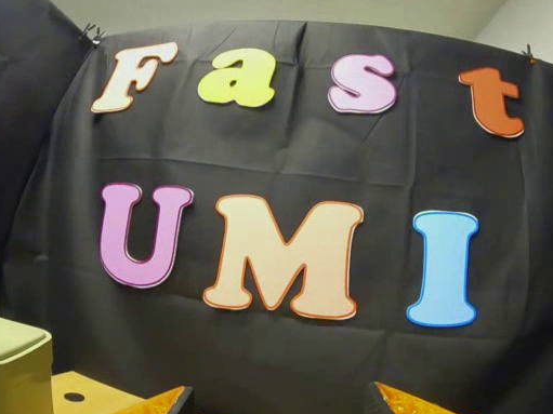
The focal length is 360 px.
Is the spot at (515, 383) less than 13 inches away from where the picture was taken?
Answer: no
Is the spot at (279, 177) less than 25 inches away from where the picture was taken?
Answer: no
Is the spot at (148, 70) less than 20 inches away from where the picture was taken?
Answer: no
Is the spot at (228, 115) less than 20 inches away from where the picture was taken?
Answer: no
